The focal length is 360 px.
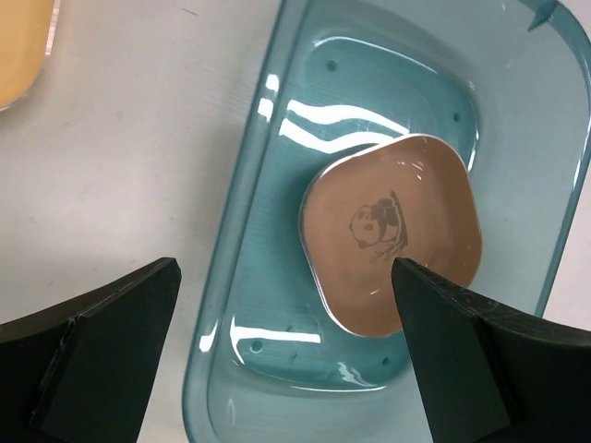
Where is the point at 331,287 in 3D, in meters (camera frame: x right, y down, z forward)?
(0.028, 0.051, 0.304)

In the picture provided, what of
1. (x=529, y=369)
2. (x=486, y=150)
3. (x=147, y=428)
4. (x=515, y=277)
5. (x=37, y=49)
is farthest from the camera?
(x=515, y=277)

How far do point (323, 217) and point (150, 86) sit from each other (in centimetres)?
16.1

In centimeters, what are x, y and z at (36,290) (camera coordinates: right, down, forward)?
(-18.3, 4.4, 25.0)

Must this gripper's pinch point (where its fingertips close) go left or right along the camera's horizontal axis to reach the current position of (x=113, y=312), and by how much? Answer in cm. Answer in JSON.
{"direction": "left", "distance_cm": 4.5}

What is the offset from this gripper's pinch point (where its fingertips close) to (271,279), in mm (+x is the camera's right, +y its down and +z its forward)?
(-16, 27, 149)

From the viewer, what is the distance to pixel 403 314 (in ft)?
0.458

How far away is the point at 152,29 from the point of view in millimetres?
248

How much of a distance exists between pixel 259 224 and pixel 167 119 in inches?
4.04

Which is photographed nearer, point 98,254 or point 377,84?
point 98,254

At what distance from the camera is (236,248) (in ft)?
0.939

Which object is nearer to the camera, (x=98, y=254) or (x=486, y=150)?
(x=98, y=254)

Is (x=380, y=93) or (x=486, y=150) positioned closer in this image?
(x=380, y=93)

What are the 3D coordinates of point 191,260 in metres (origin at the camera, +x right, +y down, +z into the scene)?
(-0.082, 0.026, 0.278)

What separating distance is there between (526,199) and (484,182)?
2.32 inches

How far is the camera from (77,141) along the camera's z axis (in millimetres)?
244

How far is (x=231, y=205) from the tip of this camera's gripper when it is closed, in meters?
0.143

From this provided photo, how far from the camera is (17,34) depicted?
0.224 meters

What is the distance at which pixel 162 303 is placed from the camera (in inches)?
5.25

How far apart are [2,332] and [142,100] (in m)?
0.213

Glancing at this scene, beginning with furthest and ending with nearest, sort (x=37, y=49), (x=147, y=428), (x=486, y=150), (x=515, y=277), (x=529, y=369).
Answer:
(x=515, y=277) → (x=486, y=150) → (x=147, y=428) → (x=37, y=49) → (x=529, y=369)

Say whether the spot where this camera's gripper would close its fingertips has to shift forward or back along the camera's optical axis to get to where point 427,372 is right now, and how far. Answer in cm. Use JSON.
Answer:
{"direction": "back", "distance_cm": 3.5}

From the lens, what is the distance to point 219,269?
0.285m

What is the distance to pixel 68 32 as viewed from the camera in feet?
0.768

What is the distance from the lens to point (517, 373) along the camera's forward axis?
0.067 m

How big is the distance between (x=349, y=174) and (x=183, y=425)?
0.247 metres

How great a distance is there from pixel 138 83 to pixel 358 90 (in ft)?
0.553
